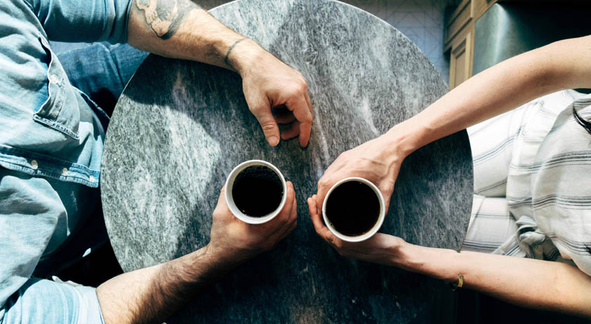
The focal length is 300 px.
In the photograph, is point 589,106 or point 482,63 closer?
point 589,106

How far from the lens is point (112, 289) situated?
0.72 m

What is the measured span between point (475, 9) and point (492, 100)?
3.12ft

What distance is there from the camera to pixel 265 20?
0.79 m

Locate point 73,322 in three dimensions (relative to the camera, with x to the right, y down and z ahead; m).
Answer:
(-0.49, 0.35, 0.65)

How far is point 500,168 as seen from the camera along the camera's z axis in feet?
3.35

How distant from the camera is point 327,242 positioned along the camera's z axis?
73 cm

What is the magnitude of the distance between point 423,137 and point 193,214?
2.03ft

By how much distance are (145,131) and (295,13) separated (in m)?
0.50

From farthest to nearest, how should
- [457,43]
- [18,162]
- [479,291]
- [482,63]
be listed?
[457,43] > [482,63] > [479,291] > [18,162]

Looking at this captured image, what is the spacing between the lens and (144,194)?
0.75 meters

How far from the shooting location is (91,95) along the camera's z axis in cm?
101

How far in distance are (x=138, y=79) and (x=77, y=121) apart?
0.69ft

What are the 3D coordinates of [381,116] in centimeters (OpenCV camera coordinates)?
(23, -12, 79)

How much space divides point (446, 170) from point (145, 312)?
85cm

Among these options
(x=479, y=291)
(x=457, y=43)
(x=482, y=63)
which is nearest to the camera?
(x=479, y=291)

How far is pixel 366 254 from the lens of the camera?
707 millimetres

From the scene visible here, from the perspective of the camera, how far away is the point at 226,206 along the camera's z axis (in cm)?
66

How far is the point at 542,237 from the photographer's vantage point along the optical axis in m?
0.86

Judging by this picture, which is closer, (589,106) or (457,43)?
(589,106)

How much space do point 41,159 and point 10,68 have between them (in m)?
0.21

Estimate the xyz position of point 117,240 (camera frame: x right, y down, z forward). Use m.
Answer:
(-0.45, 0.20, 0.74)

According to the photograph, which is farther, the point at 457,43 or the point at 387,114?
the point at 457,43
